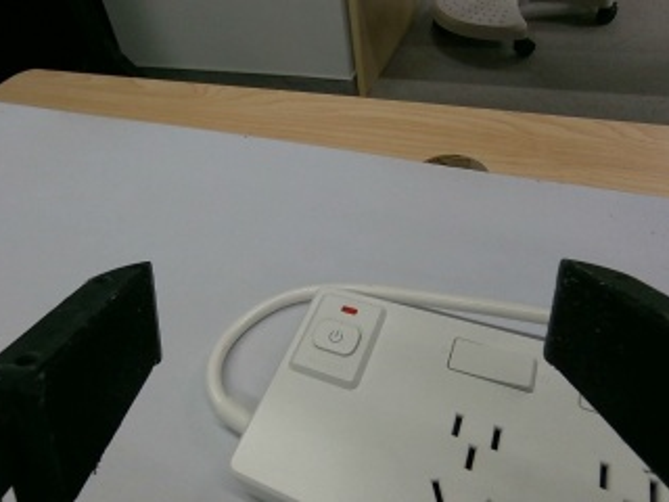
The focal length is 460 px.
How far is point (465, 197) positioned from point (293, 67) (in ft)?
4.405

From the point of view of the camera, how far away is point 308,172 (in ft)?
0.978

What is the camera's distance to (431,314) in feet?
0.613

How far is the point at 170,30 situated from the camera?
1.497m

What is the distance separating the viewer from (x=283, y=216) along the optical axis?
27.3 cm

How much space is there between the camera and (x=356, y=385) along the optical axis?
0.557 feet

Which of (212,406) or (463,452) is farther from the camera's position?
(212,406)

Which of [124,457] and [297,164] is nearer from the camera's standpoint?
[124,457]

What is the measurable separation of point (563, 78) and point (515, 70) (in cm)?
15.1

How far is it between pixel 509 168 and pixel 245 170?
177 millimetres

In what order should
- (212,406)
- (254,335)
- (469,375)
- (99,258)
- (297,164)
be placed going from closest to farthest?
(469,375) < (212,406) < (254,335) < (99,258) < (297,164)

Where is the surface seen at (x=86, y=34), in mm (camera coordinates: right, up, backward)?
(-760, 665, -1347)

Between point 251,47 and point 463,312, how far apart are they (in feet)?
4.767

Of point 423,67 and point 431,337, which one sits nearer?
point 431,337

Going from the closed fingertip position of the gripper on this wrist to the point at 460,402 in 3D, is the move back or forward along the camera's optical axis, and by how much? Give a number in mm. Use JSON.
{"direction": "forward", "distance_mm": 48}

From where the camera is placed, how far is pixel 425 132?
0.347 meters

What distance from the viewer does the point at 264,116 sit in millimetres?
390

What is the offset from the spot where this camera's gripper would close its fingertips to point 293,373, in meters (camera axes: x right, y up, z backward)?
(-0.019, -0.039, -0.064)

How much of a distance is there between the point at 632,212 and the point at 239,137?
0.254 m

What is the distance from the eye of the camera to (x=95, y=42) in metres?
1.378

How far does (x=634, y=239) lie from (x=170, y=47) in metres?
1.654

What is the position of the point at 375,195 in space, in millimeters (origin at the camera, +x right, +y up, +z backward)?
(24, 33, -276)

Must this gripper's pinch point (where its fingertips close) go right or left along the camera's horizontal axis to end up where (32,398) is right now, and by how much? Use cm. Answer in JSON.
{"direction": "left", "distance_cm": 4.2}

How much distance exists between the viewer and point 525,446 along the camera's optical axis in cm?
14.9

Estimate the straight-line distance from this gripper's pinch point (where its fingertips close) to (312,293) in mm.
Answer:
117

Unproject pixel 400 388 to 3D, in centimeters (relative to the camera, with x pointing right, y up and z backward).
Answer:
(2.4, -5.0, -16.7)

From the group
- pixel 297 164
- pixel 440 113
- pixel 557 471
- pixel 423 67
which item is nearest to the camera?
pixel 557 471
